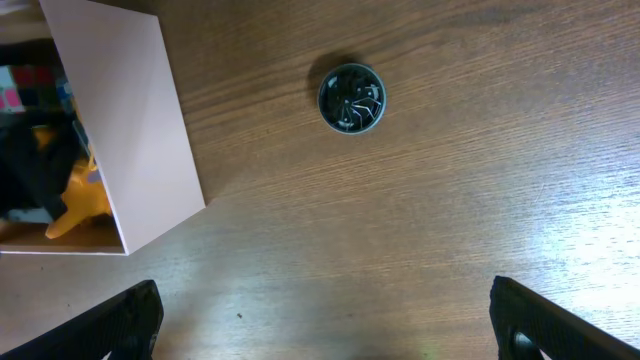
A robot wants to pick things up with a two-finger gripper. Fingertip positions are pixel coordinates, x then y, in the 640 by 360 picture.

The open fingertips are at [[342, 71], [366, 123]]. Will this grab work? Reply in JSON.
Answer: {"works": false, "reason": "too_narrow"}

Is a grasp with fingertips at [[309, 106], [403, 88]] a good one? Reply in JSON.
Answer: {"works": true}

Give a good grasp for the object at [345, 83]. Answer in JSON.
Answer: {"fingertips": [[337, 53], [371, 140]]}

